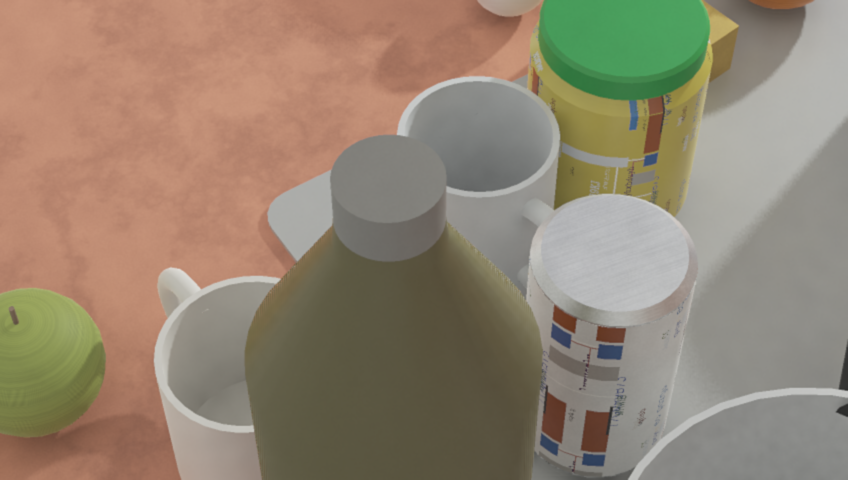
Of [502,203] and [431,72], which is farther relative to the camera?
[431,72]

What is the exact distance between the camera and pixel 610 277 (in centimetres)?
63.2

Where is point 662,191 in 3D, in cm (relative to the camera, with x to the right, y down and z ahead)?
(11.3, -2.3, 77.1)

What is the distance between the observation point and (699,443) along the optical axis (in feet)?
2.090

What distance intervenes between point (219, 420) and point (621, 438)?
181 mm

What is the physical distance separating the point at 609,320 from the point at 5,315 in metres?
0.263

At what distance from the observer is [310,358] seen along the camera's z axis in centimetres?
44.8

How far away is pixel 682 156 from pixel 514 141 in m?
0.079

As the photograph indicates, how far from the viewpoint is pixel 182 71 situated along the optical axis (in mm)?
876

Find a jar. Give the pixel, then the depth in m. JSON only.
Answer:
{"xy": [623, 94], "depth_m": 0.714}

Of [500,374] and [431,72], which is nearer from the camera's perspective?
[500,374]

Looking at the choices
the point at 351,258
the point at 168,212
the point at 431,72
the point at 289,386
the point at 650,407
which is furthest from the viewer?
the point at 431,72

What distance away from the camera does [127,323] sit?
773mm

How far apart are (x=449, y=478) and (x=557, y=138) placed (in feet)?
0.972

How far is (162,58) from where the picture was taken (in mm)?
882

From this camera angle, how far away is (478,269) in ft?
1.486

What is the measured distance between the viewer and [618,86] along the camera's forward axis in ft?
2.332

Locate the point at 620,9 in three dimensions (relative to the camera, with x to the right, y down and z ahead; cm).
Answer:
(8.8, -10.4, 73.4)
